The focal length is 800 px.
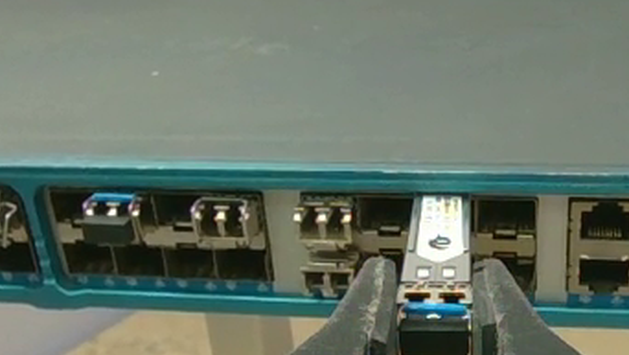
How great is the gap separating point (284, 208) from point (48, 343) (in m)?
0.646

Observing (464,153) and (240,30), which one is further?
(240,30)

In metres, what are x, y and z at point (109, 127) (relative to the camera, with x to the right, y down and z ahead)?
(-0.056, -0.014, 0.233)

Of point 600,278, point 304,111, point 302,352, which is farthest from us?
point 304,111

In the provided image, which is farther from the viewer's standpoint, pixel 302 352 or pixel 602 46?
pixel 602 46

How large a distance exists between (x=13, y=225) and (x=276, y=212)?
7.1cm

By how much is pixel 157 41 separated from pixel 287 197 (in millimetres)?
165

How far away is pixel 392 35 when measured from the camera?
31.8cm

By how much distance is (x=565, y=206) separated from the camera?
177 millimetres

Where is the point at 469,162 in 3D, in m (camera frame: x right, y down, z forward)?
(0.036, -0.003, 0.182)

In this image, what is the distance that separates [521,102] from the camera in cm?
22.2

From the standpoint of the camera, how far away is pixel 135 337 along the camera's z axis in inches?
30.20

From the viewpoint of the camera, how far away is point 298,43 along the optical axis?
1.052ft

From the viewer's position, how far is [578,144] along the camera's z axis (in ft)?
0.611

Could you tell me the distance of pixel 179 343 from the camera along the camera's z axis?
2.418 feet

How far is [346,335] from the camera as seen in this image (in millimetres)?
112

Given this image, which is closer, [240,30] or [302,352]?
[302,352]

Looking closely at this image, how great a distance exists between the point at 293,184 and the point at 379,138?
0.027 m

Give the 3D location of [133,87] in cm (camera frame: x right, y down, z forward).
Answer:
(-5.7, -2.9, 27.3)

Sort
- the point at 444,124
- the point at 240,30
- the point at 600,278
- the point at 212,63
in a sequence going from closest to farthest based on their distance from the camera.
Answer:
1. the point at 600,278
2. the point at 444,124
3. the point at 212,63
4. the point at 240,30

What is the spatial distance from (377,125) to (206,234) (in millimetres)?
53

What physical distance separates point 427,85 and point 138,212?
0.318ft

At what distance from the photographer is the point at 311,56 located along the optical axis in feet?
0.971
